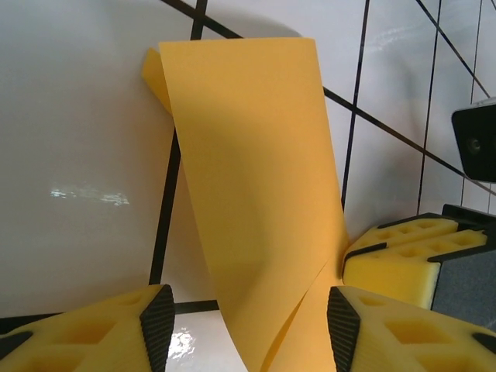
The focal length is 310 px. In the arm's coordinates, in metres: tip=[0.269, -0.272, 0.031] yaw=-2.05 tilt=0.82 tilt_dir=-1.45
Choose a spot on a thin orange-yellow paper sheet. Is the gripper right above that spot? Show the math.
Thin orange-yellow paper sheet: pixel (243, 100)
Where the gripper would land: (226, 288)
Offset right in the image ~ 0.008 m
Offset up in the image ~ 0.064 m
Image right, in the arm's axes = (cos(yaw), sin(yaw)) = (cos(-2.05), sin(-2.05)) = (-0.461, -0.887)
Image up, in the arm's axes = (-sin(yaw), cos(yaw)) = (0.887, -0.461)
Move = offset right * image right + offset up * image up = 0.008 * (-0.461, -0.887) + 0.064 * (0.887, -0.461) = (0.053, -0.037) m
New position = tip + move = (0.269, -0.272) + (0.053, -0.037) = (0.322, -0.309) m
Length of the move = sqrt(0.053**2 + (-0.037)**2) = 0.065 m
Lined up (within 0.02 m)? 0.065 >= 0.02, so no
